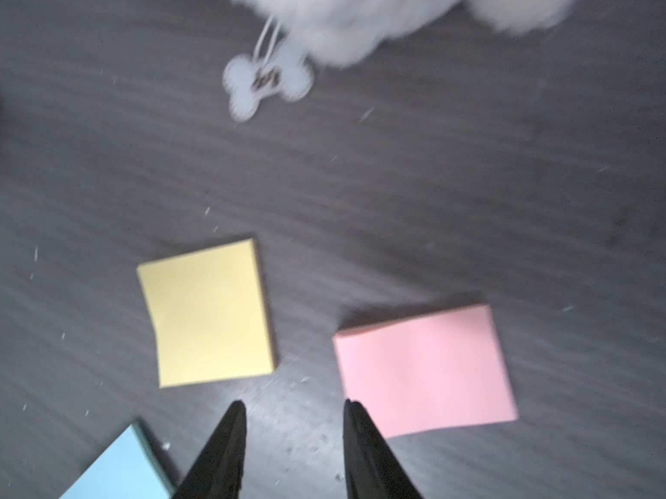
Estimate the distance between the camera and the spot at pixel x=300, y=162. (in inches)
I'd say 6.8in.
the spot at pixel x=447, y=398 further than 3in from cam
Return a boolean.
True
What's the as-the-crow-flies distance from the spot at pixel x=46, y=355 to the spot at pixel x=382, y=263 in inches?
Around 10.5in.
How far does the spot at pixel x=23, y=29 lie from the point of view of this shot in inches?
8.3in or so.
